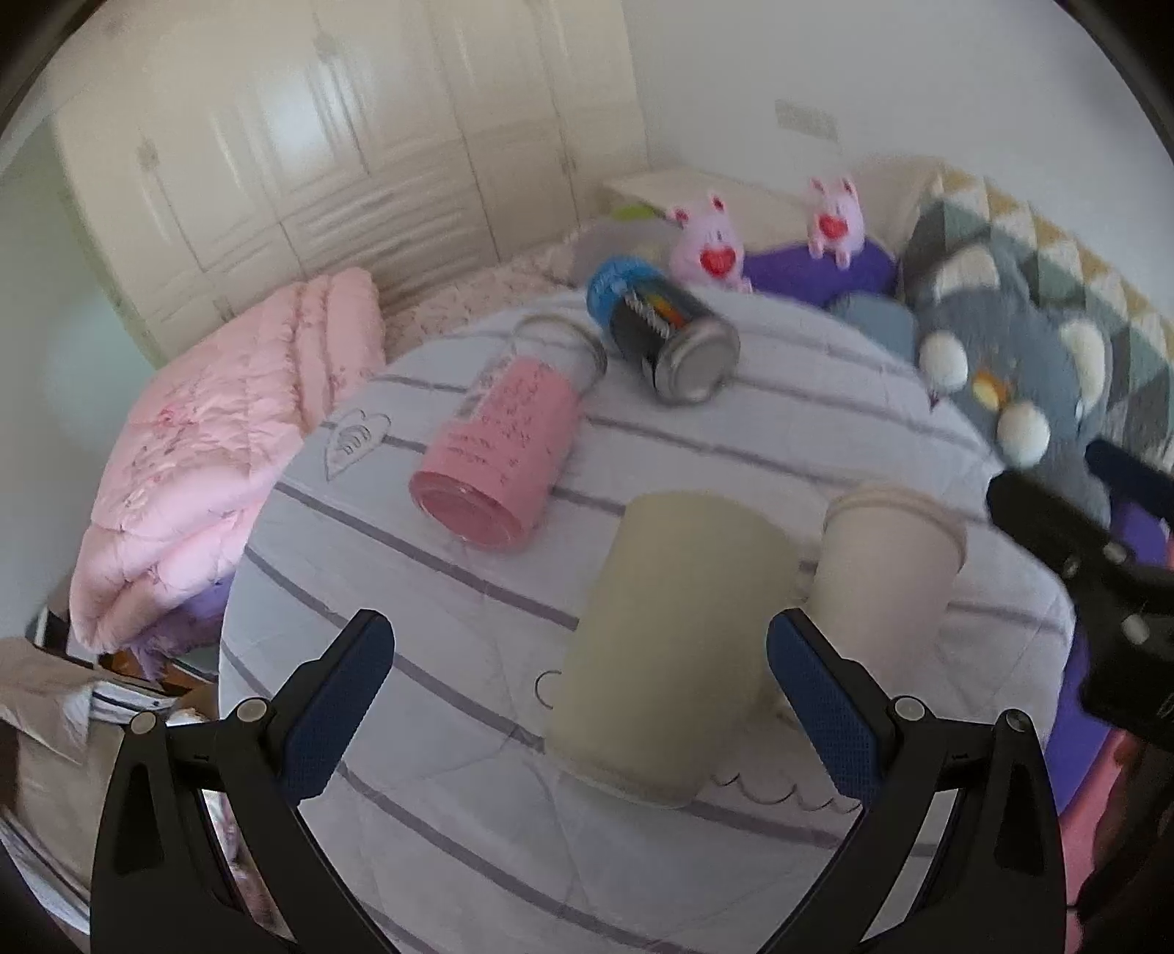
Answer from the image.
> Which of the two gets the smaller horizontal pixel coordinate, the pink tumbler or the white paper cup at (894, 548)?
the pink tumbler
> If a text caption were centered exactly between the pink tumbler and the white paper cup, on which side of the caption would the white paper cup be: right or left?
right
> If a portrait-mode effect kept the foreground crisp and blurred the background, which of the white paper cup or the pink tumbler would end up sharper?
the white paper cup
